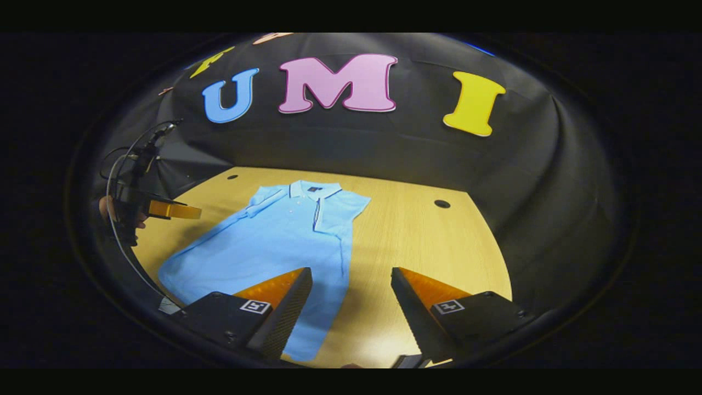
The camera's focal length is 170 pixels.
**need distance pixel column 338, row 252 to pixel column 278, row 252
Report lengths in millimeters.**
Approx. 132 mm

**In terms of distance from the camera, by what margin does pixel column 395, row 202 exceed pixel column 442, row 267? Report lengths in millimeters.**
Approx. 221 mm

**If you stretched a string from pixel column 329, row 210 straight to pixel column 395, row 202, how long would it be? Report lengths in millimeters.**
Approx. 210 mm

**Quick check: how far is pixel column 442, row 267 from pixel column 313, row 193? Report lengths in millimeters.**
Approx. 455 mm

